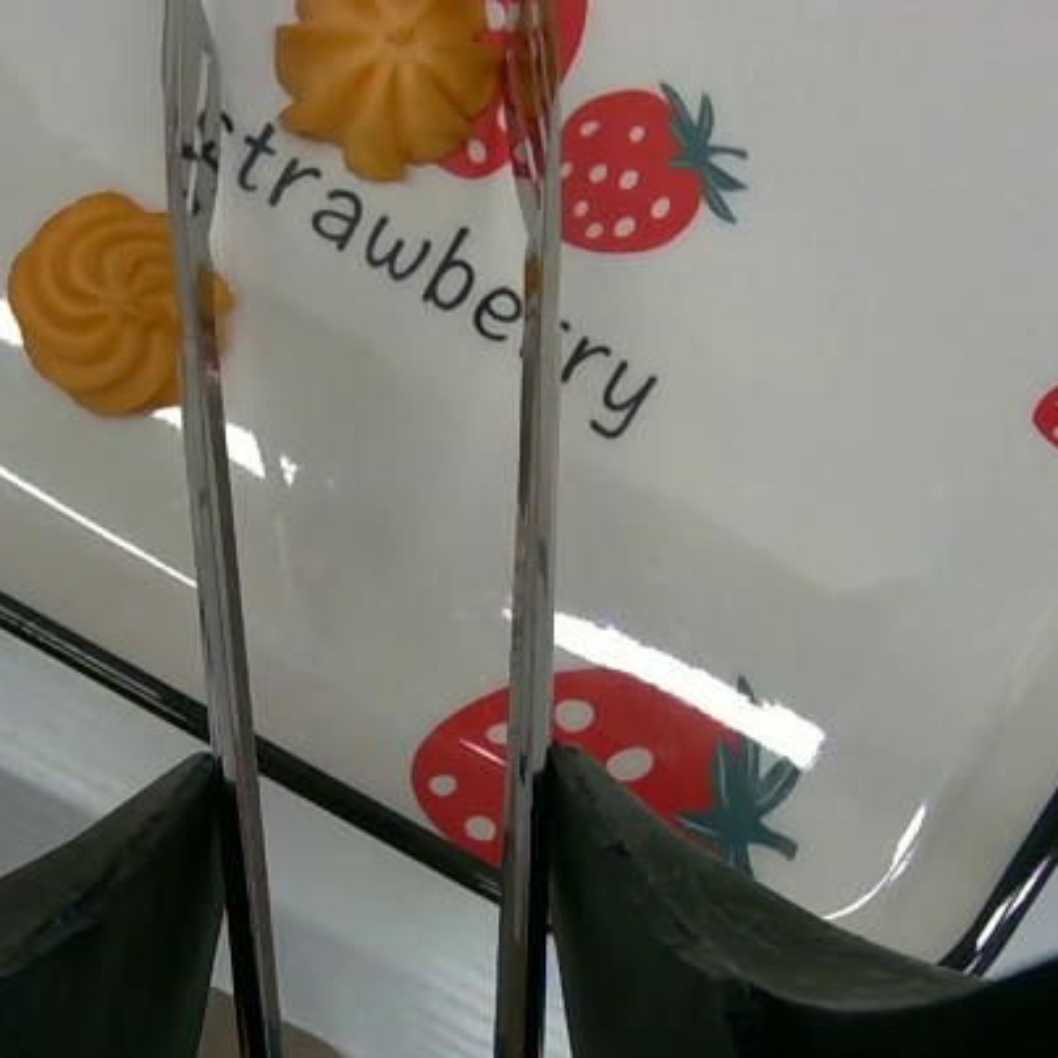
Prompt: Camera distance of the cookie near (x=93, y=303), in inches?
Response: approximately 7.7 in

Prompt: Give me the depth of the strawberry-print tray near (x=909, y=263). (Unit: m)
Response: approximately 0.215 m

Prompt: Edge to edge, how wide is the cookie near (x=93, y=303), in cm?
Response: approximately 3.2 cm

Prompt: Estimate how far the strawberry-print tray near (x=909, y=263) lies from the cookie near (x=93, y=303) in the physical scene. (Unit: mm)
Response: approximately 166 mm

